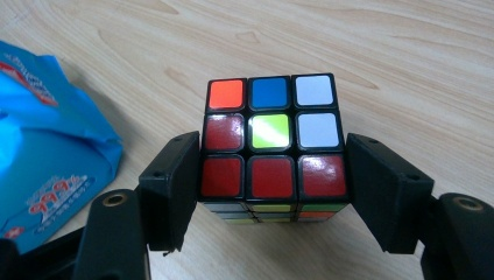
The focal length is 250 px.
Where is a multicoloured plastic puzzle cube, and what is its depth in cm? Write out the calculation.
Pixel: (273, 148)
Endpoints: (201, 151), (342, 146)
Span in pixels = √((342 − 201)² + (151 − 146)²) = 141 px
Actual span ≈ 4.9 cm
Distance = focal length × actual span / span in pixels = 250 × 4.9 / 141 = 8.7 cm
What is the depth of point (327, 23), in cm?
19.4
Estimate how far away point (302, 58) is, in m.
0.184
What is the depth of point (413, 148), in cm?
14.5
